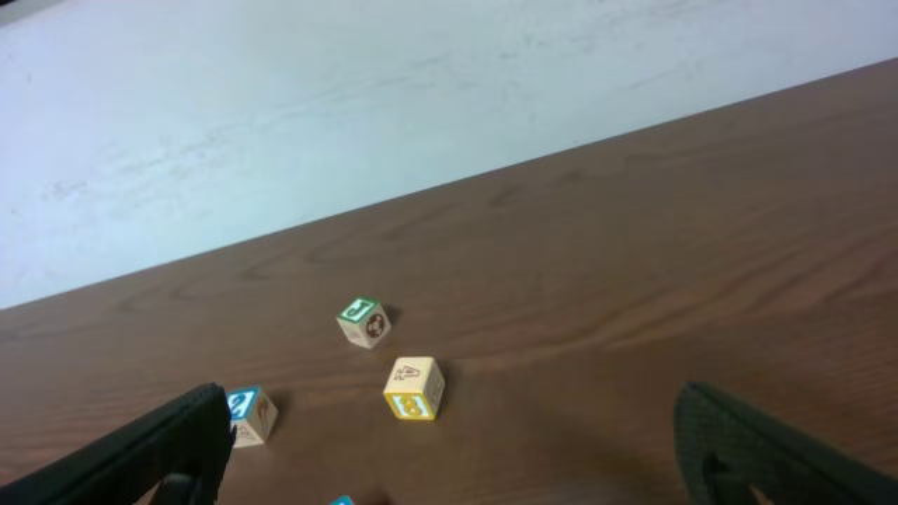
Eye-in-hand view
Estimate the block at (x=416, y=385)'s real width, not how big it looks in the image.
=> 4.2 cm
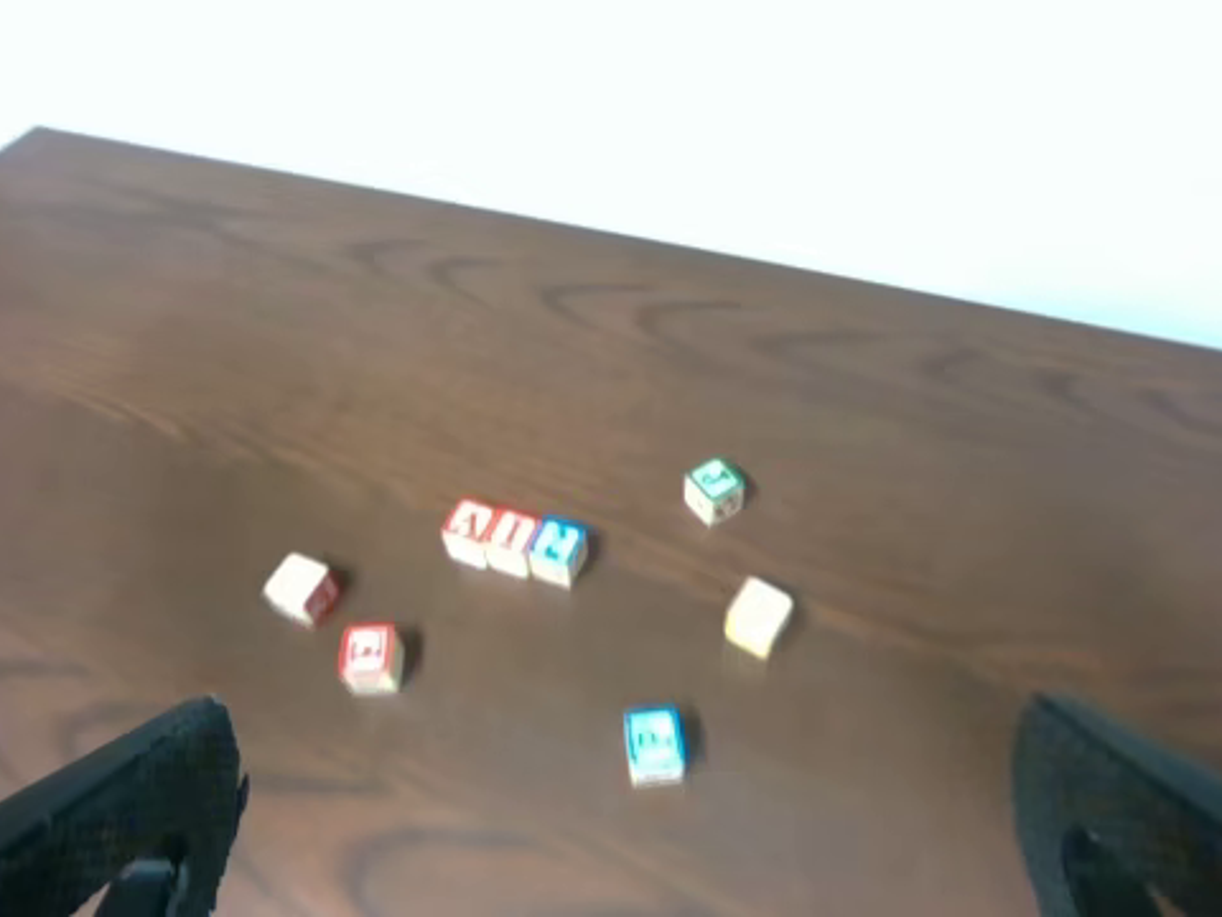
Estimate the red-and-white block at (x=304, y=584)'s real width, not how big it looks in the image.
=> 4.1 cm
